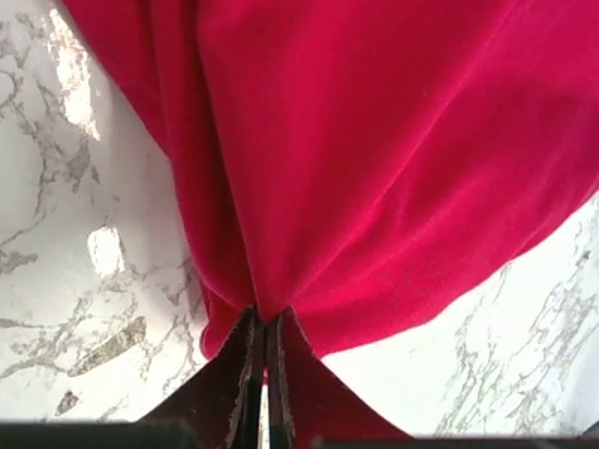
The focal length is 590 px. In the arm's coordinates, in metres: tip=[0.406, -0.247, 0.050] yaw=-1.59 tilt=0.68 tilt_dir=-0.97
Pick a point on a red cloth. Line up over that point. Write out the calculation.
Red cloth: pixel (375, 77)
Where the gripper would land: (233, 288)
Offset right in the picture: about 0.053 m
Offset up in the picture: about 0.049 m
Picture right, in the arm's axes = (cos(yaw), sin(yaw)) = (cos(-1.59), sin(-1.59)) = (-0.019, -1.000)
Picture up, in the arm's axes = (-sin(yaw), cos(yaw)) = (1.000, -0.019)
Move = offset right * picture right + offset up * picture up = 0.053 * (-0.019, -1.000) + 0.049 * (1.000, -0.019) = (0.048, -0.054) m
Target = tip + move = (0.406, -0.247) + (0.048, -0.054) = (0.454, -0.301) m
Length of the move = sqrt(0.048^2 + (-0.054)^2) = 0.072 m
Lined up already (within 0.02 m)? 0.072 >= 0.02, so no
